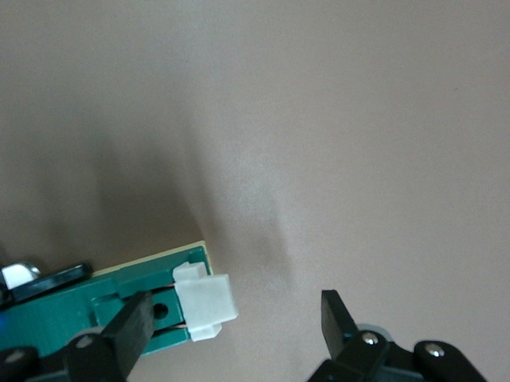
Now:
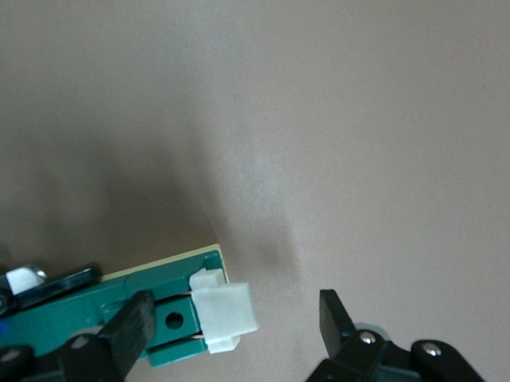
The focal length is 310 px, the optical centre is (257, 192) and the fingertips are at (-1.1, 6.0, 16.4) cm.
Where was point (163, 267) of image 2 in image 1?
[150, 263]
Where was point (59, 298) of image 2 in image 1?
[51, 293]
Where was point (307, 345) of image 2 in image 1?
[292, 337]
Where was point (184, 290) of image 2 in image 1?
[168, 282]
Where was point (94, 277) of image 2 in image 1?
[86, 273]
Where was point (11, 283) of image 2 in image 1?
[6, 279]
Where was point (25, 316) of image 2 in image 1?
[19, 309]
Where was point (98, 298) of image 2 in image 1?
[88, 291]
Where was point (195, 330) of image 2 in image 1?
[179, 320]
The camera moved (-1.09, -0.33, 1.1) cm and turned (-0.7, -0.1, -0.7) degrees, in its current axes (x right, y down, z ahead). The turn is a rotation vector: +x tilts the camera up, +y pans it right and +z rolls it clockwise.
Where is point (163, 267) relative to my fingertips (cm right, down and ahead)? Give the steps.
Same point in image 1: (150, 263)
Lens distortion: small
Without the rotation = (150, 263) rotated by (0.7, 0.1, 0.7) degrees = (150, 258)
Shift in x = 150 - 163 = -13 px
Pixels from centre = 150 - 257 = -107 px
Depth = (focal length × move right - pixels from centre × move ahead) / shift = (310 × (-1.09) - (-107) × 1.1) / (-13) = (-337.9 - (-117.7)) / (-13) = -220.2 / (-13) = 16.9 cm
Right of the camera = (x - centre x) × depth / focal length = (163 - 257) × 16.9 / 310 = -5.1 cm
Down from the camera = (y - centre y) × depth / focal length = (267 - 192) × 16.9 / 310 = 4.1 cm
Offset = (right, down, depth) - fingertips = (-5.1, 4.1, 16.9) - (-1.1, 6.0, 16.4) = (-4.0, -1.9, 0.5) cm
Between the fingers? maybe
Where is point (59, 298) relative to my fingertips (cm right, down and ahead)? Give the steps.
Same point in image 1: (51, 293)
Lens distortion: small
Without the rotation = (51, 293) rotated by (0.7, 0.1, 0.7) degrees = (51, 286)
Shift in y = 286 - 298 = -12 px
Pixels from centre = 286 - 192 = 94 px
Depth = (focal length × move down - pixels from centre × move ahead) / shift = (310 × (-0.33) - 94 × 1.1) / (-12) = (-102.3 - 103.4) / (-12) = -205.7 / (-12) = 17.1 cm
Right of the camera ≈ -11.1 cm
Down from the camera ≈ 6.0 cm
Offset = (right, down, depth) - fingertips = (-11.1, 6.0, 17.1) - (-1.1, 6.0, 16.4) = (-10.0, 0.0, 0.7) cm
Between the fingers? no
